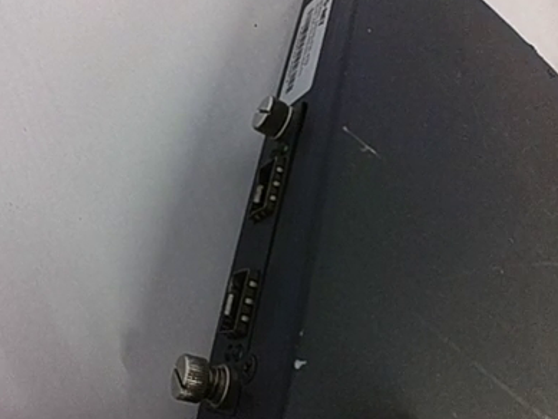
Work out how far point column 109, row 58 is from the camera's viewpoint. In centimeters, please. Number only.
12.9
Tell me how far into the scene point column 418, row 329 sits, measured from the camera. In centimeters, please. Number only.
10.1
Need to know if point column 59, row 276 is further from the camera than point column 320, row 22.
no
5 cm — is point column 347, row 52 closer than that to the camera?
no
